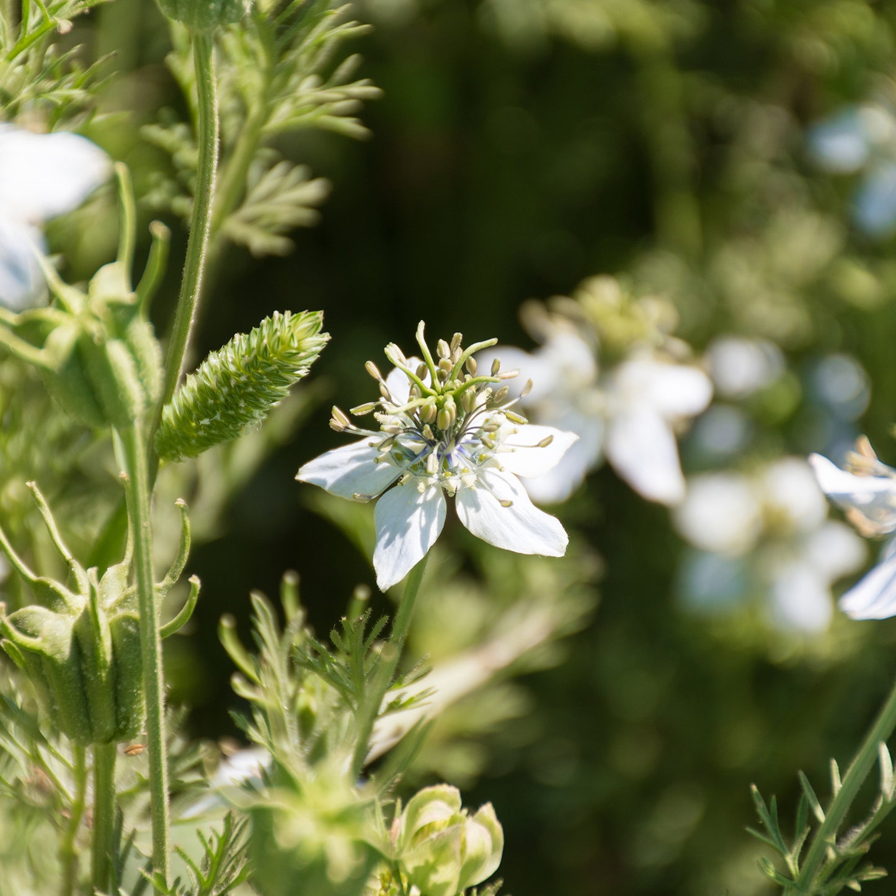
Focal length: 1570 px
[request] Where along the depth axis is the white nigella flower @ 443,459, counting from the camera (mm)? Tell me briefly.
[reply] Measured from the camera, the white nigella flower @ 443,459 is 182 millimeters away.
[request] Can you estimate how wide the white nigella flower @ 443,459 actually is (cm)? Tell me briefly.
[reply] The white nigella flower @ 443,459 is approximately 2.9 centimeters in width.
